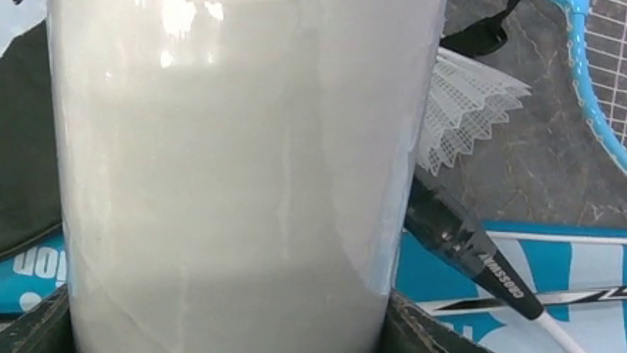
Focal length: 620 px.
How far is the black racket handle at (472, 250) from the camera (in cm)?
27.6
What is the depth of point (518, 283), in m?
0.269
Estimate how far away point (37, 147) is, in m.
0.282
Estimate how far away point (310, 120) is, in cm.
8.0
